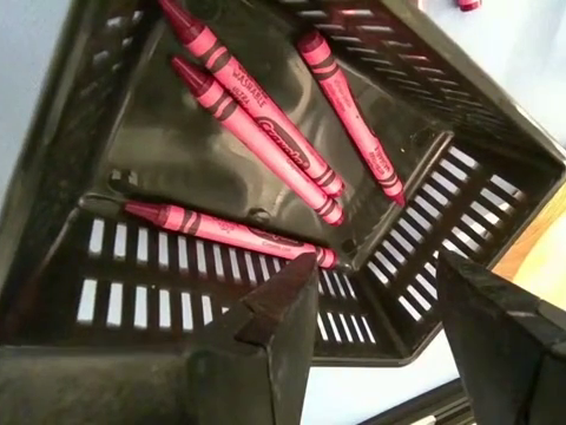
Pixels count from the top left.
With respect to the gripper, is the black slotted basket at pixel (107, 141) located on the left or on the right? left
How far above or below the gripper's pointing line does the black slotted basket at pixel (107, 141) sit in the in-hand camera? up by 34 mm
With 50 mm more along my pointing direction, would I still be short of the black slotted basket at pixel (107, 141)? no
